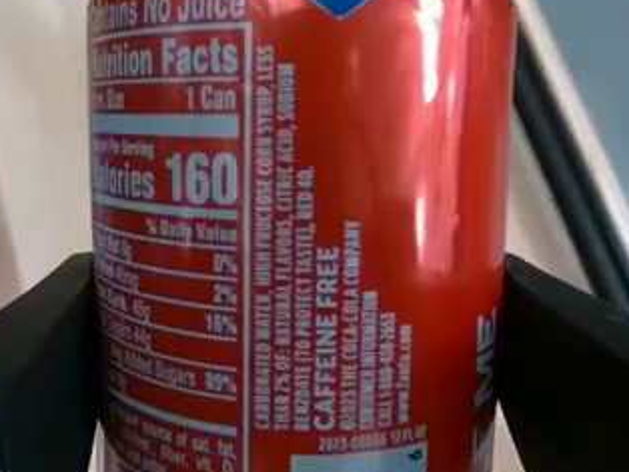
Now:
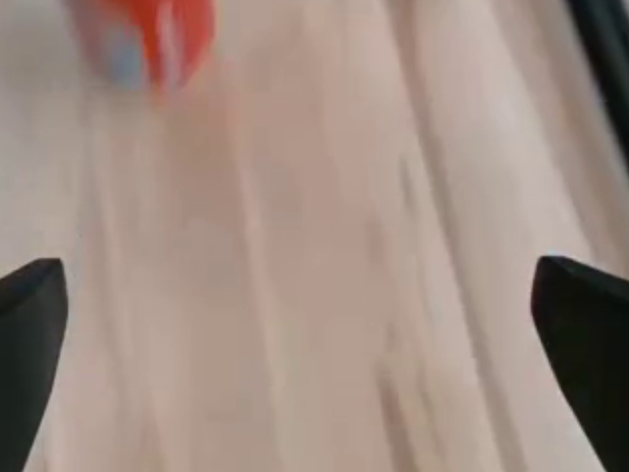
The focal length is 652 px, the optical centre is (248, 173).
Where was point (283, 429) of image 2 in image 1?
hidden
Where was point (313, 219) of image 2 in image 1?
hidden
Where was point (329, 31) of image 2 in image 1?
hidden
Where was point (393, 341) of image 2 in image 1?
hidden
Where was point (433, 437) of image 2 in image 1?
hidden
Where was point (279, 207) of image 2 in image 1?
hidden
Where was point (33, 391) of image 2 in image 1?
on the gripper
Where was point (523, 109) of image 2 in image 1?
hidden
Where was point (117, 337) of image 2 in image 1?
hidden
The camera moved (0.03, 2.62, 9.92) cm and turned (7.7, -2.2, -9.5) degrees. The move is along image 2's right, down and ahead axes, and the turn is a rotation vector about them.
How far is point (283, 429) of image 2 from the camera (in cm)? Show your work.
Match in image 1: hidden, so can't triangulate
Estimated depth ≈ 26.1 cm
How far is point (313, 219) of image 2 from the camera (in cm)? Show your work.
Match in image 1: hidden, so can't triangulate
Estimated depth ≈ 29.4 cm
